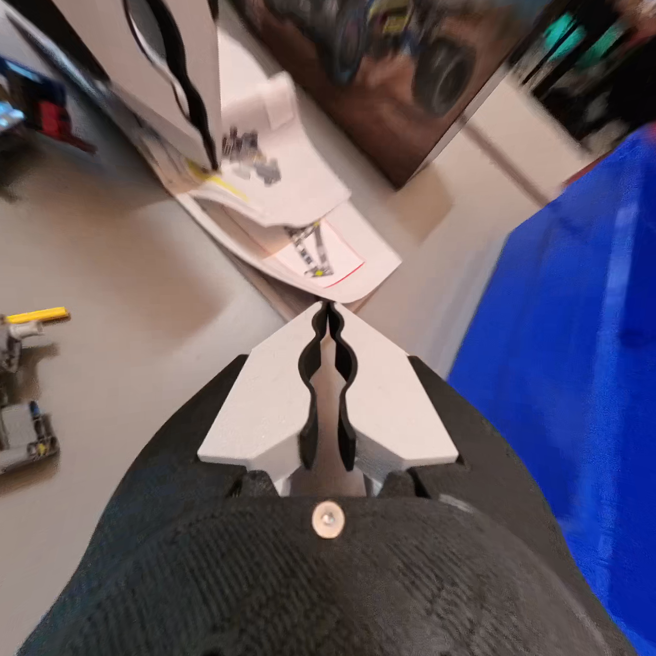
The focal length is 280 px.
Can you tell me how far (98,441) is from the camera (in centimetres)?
12.6

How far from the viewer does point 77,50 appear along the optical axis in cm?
10.6

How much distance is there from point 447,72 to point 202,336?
8.46 inches

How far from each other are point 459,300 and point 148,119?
238mm

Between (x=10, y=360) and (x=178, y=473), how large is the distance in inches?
4.08

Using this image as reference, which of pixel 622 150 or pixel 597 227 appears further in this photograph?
pixel 622 150

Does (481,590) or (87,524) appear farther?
(87,524)

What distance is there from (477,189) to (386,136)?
0.132 metres

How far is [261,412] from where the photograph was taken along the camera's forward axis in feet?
0.244

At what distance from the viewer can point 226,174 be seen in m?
0.182

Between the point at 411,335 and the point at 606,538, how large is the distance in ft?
0.766

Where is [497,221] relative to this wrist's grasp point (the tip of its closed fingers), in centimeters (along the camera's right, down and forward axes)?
(17.5, -9.6, 13.3)

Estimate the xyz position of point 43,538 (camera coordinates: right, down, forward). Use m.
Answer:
(-0.115, 0.085, 0.112)

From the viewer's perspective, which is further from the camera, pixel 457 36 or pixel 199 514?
pixel 457 36

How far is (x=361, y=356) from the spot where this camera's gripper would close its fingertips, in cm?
6.4

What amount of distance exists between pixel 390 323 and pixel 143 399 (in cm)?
15.8

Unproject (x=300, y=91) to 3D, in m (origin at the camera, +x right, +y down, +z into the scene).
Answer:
(-0.023, -0.199, 0.231)

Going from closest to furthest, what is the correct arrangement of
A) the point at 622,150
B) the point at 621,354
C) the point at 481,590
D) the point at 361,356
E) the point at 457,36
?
1. the point at 481,590
2. the point at 361,356
3. the point at 457,36
4. the point at 622,150
5. the point at 621,354

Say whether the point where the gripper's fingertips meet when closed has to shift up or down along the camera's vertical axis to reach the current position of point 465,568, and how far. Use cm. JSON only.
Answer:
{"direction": "down", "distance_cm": 5.3}

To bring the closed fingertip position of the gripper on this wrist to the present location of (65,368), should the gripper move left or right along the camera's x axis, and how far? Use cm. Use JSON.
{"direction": "left", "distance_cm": 12.3}

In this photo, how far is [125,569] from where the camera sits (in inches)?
1.72

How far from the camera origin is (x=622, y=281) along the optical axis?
128 millimetres

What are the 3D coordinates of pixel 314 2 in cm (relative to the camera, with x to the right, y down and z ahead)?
(-0.9, -21.8, 18.5)

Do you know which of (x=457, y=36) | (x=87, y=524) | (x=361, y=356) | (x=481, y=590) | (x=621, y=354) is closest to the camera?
(x=481, y=590)

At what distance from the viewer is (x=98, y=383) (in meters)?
0.132

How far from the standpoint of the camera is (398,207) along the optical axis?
238 millimetres

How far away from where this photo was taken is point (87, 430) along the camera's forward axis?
12.5 cm
